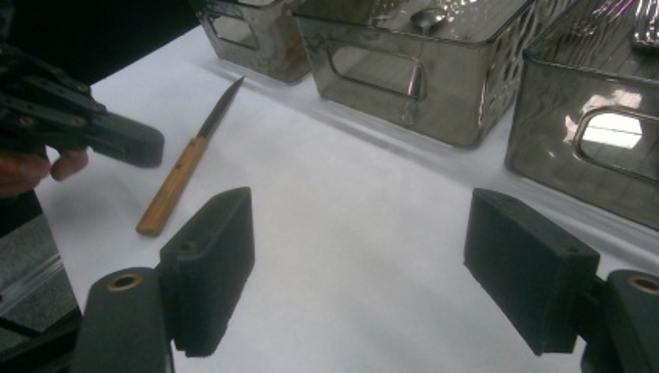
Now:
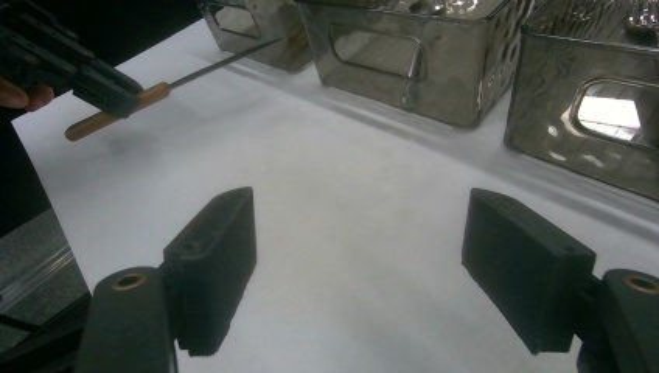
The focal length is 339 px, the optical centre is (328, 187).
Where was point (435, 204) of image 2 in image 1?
[433, 228]
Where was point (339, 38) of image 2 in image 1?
[337, 51]
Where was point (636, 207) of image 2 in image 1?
[639, 237]
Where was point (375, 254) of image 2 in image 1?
[371, 280]
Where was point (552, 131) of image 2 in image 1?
[553, 156]
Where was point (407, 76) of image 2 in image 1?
[407, 95]
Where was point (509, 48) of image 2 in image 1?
[510, 68]
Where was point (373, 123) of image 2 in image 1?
[372, 139]
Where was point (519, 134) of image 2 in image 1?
[520, 157]
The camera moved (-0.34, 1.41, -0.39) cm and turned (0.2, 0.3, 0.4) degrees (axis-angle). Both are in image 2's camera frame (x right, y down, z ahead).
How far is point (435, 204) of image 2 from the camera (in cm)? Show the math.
Same point in image 1: (433, 228)
Lens distortion: small
Without the rotation = (433, 228) rotated by (-0.2, -0.3, -0.4) degrees = (431, 228)
Disparity in y = 228 - 204 = 24 px
Pixels from centre = 228 - 187 = 41 px
Depth = (focal length * move down - pixels from centre * move ahead) / disparity = (339 * 1.41 - 41 * (-0.39)) / 24 = (477.99 - (-15.99)) / 24 = 493.98 / 24 = 20.6 cm
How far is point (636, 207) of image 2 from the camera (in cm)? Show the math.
Same point in image 1: (639, 237)
Lens distortion: small
Without the rotation = (639, 237) rotated by (-0.2, -0.3, -0.4) degrees = (636, 236)
Disparity in y = 236 - 207 = 29 px
Pixels from centre = 236 - 187 = 49 px
Depth = (focal length * move down - pixels from centre * move ahead) / disparity = (339 * 1.41 - 49 * (-0.39)) / 29 = (477.99 - (-19.11)) / 29 = 497.1 / 29 = 17.1 cm
